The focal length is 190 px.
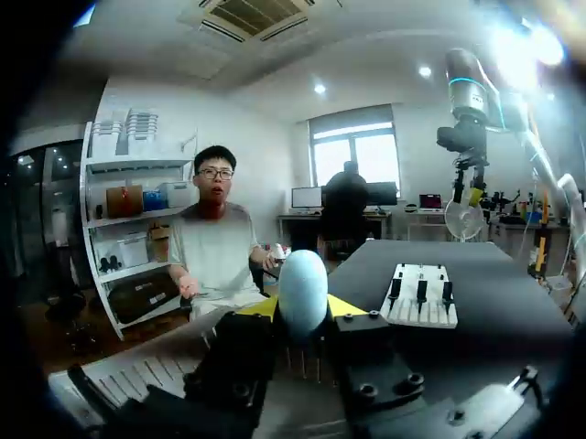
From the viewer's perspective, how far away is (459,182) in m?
0.306

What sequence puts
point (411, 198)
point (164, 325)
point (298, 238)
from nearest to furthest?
point (164, 325) < point (411, 198) < point (298, 238)

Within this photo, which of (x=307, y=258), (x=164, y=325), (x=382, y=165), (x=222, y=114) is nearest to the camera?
(x=307, y=258)

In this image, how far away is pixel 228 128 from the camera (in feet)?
7.369

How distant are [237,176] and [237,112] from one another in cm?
97.0

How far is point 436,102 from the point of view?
2.038 meters

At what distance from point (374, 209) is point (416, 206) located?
62.1 cm

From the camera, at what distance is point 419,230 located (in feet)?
7.214

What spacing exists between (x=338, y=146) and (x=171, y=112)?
269.7 centimetres

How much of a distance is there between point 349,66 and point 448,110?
5.777 ft

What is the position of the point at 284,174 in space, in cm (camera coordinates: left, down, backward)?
(30.0, -86.0, -326.0)

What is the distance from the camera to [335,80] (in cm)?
194.8

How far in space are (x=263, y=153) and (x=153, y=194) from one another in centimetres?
195.4

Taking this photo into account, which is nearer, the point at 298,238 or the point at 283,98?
the point at 283,98

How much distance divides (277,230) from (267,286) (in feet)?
3.888

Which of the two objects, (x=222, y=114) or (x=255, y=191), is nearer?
(x=222, y=114)

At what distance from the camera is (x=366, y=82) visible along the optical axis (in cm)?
193.9

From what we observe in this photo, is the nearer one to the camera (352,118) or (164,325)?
(164,325)

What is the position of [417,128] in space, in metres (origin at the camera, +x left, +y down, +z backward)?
(-1.801, -1.478, -2.320)

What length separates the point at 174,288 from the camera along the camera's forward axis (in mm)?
1382

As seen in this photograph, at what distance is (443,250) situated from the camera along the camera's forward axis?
0.623 meters

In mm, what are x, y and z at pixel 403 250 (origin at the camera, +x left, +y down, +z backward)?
(-417, 108, -708)

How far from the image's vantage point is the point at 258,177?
9.133 ft
